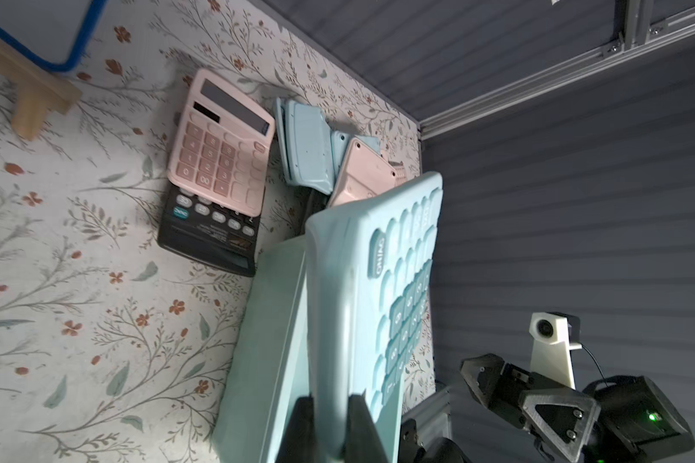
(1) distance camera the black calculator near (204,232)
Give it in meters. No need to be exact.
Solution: roughly 0.34 meters
